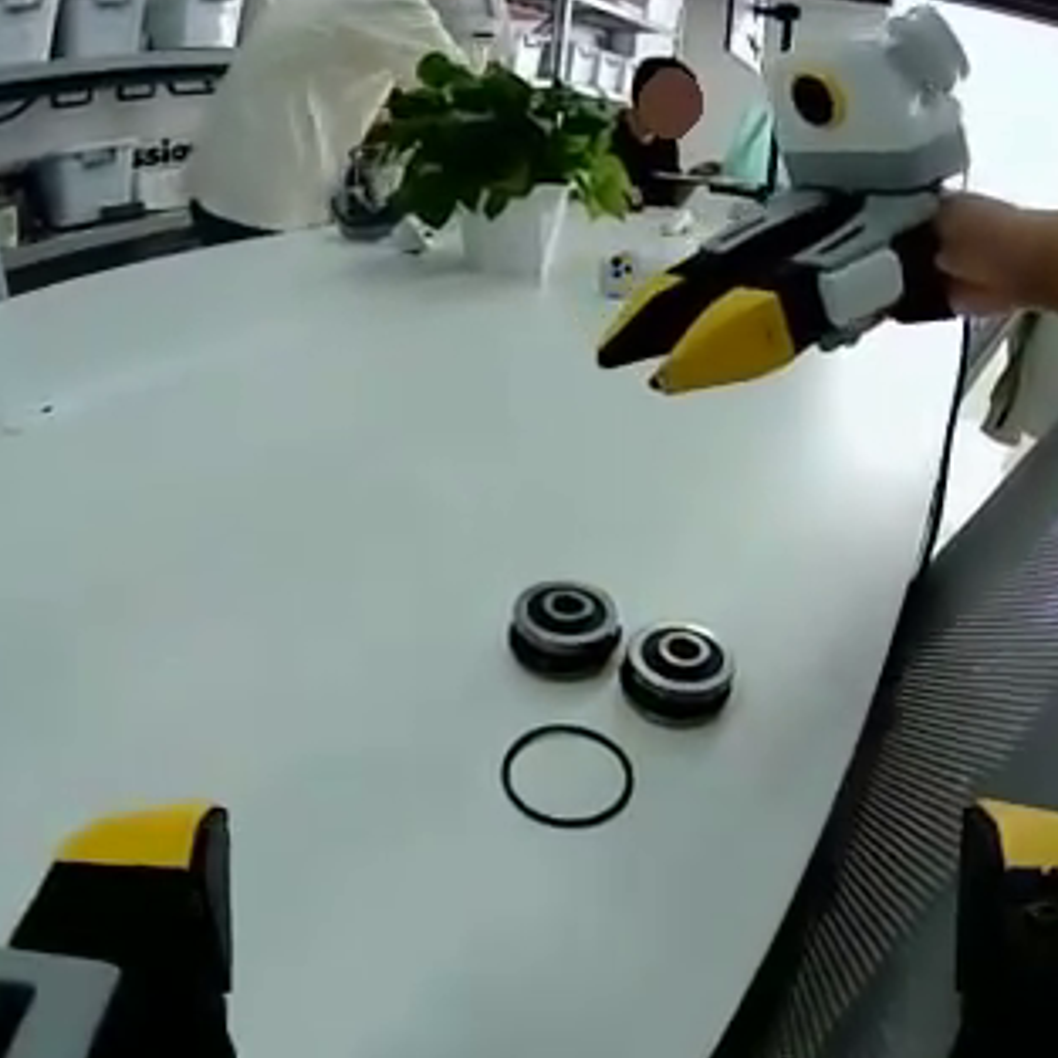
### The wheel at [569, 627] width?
Approximately 4.1 cm.

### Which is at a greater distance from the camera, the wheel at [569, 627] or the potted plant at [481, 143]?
The potted plant.

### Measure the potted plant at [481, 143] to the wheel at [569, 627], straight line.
Approximately 74.9 cm.

